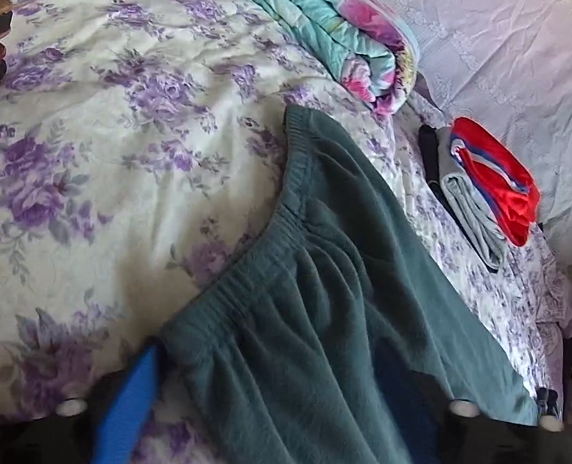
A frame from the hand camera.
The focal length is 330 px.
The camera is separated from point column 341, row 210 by 0.193 meters.
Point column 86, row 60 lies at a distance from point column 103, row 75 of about 0.018 meters.
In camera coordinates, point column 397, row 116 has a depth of 0.560 meters.
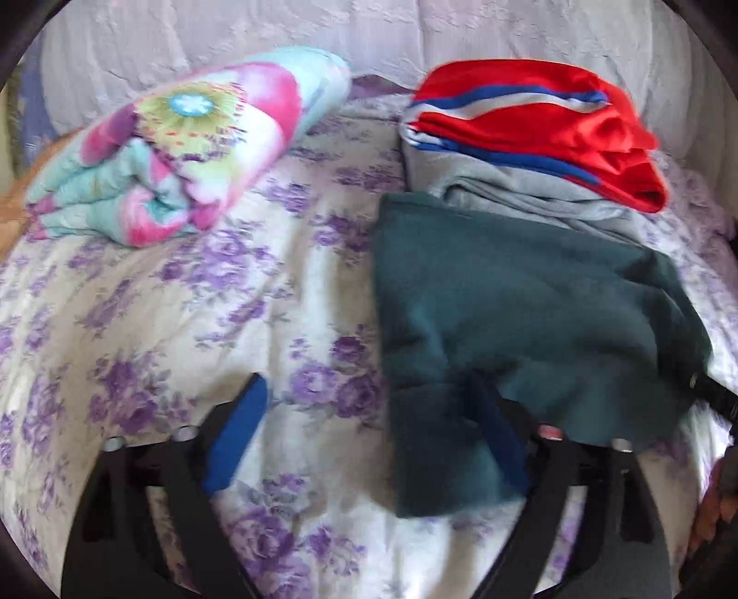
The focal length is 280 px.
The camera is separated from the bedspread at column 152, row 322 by 0.118 meters.
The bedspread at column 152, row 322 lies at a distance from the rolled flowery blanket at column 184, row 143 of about 0.118 meters.
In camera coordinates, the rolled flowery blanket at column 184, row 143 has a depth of 0.137 meters.
